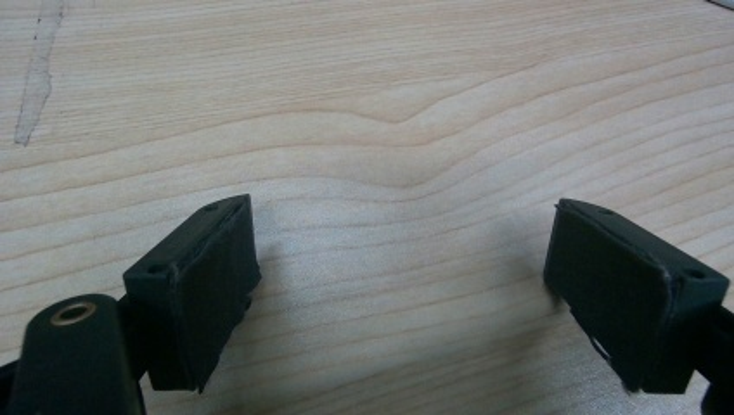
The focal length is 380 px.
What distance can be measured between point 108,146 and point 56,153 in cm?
1.7

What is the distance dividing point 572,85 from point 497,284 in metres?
0.082

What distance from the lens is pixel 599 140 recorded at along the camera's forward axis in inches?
4.90

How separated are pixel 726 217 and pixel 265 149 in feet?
0.469

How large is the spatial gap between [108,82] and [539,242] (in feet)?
0.517

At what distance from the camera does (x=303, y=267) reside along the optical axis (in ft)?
0.347

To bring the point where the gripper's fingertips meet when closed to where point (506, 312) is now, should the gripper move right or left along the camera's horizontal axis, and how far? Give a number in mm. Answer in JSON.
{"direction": "right", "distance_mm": 28}

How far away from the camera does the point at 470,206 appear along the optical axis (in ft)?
0.374

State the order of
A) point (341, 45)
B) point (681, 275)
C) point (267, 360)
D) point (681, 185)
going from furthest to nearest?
point (341, 45) → point (681, 185) → point (267, 360) → point (681, 275)

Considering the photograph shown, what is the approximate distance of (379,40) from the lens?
14.6 cm

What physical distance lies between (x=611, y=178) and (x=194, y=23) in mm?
164

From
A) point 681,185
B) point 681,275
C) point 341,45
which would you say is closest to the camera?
point 681,275

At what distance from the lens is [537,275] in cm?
10.5

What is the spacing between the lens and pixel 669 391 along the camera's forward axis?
60 millimetres

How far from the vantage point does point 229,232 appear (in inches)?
2.97

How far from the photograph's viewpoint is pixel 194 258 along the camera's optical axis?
0.063 metres

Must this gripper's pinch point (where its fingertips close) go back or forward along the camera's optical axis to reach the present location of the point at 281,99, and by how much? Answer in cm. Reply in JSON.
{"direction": "forward", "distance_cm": 1.9}

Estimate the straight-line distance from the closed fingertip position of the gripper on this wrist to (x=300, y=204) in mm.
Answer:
31

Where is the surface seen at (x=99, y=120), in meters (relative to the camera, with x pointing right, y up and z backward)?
(-0.092, 0.030, -0.128)

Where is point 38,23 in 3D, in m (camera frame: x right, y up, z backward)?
(-0.131, 0.074, -0.150)

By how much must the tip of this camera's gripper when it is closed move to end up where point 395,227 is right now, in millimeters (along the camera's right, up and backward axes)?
(-1, 2, 2)

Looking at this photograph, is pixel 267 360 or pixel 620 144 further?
pixel 620 144

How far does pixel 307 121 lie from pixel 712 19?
0.548 ft

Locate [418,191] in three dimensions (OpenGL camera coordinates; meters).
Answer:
(0.016, 0.005, -0.116)

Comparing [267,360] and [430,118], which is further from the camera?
[430,118]

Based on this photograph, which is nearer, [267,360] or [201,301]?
[201,301]

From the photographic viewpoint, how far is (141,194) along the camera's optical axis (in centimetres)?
11.6
